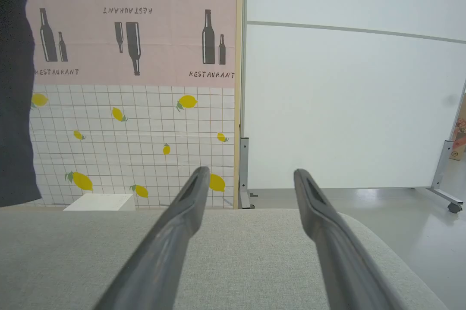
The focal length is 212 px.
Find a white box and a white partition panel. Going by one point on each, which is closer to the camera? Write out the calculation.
White box: at (101, 202), depth ≈ 88.4 cm
White partition panel: at (355, 107), depth ≈ 106.4 cm
Compare the depths: 88.4 < 106.4
Answer: white box
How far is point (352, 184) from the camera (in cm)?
119.8
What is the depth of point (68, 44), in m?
0.76
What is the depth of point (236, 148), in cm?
90.9
